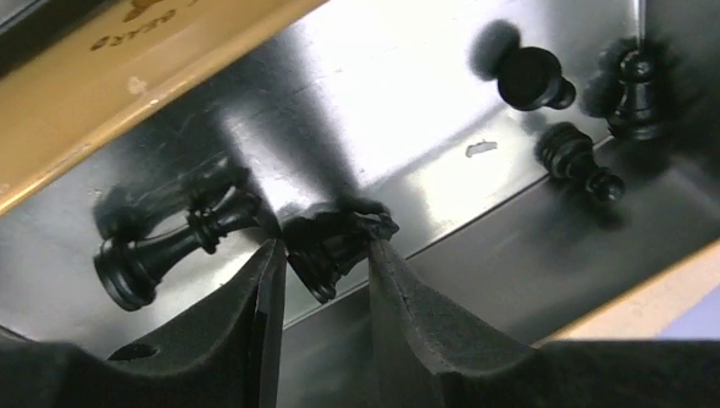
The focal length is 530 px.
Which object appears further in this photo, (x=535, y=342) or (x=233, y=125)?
(x=535, y=342)

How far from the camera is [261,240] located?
0.148 meters

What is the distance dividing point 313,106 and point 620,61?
8.9cm

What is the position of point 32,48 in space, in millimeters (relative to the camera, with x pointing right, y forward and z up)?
(-53, 82, 25)

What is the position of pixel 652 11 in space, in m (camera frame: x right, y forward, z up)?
(0.075, 0.138, 0.049)

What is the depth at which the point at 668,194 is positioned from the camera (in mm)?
153

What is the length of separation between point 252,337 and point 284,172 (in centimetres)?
5.7

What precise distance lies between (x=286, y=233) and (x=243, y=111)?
4.3cm

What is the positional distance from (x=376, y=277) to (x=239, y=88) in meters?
0.052

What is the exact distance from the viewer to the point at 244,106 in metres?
0.119

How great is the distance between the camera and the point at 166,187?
12.5 cm

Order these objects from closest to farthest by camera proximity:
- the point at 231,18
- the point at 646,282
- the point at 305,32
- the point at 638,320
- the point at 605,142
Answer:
the point at 231,18
the point at 305,32
the point at 646,282
the point at 605,142
the point at 638,320

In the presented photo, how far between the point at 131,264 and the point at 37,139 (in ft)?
0.213

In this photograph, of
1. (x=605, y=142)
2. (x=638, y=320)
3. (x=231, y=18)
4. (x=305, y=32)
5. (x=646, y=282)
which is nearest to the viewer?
(x=231, y=18)

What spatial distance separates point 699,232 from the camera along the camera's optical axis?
14.4cm

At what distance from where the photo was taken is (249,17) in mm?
60

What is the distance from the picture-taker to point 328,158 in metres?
0.138

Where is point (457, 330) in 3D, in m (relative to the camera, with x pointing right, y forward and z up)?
(0.015, 0.083, -0.020)

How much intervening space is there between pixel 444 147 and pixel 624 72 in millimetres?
54

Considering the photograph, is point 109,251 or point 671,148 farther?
point 671,148

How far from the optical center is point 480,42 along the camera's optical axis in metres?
0.130

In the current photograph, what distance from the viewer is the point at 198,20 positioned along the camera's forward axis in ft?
0.216

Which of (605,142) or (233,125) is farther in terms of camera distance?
(605,142)
